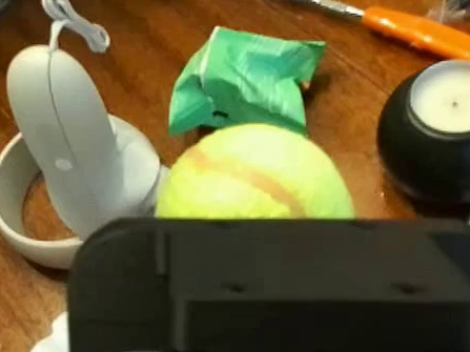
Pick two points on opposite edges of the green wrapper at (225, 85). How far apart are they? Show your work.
True size ≈ 6.6 cm
Edges: (178, 78), (303, 97)
Size in the image = sqrt((303 - 178)^2 + (97 - 78)^2) = 126 px
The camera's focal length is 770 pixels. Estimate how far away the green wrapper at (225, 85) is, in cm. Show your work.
Depth = focal length * true size / size in the image = 770 * 6.6 / 126 = 40.3 cm
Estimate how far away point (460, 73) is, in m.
0.346
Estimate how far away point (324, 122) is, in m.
0.421
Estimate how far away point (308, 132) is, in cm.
42.1
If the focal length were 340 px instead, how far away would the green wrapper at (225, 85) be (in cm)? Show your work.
Depth = focal length * true size / size in the image = 340 * 6.6 / 126 = 17.8 cm
